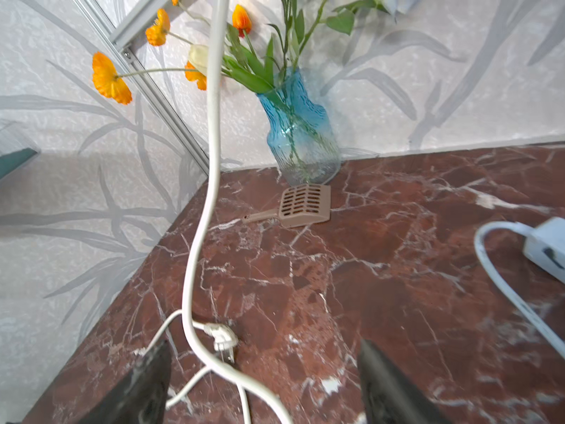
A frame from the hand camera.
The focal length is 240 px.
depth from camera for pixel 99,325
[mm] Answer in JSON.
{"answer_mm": 515}
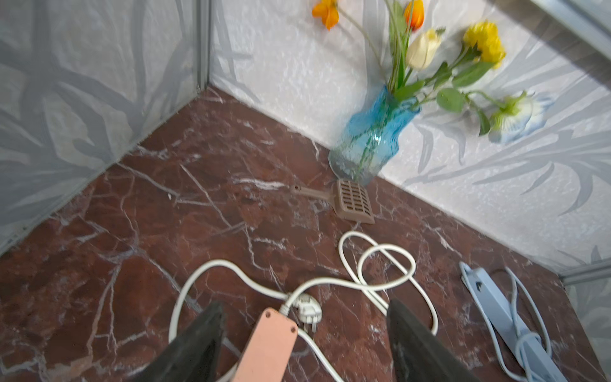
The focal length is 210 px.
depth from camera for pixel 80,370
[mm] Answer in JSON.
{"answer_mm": 216}
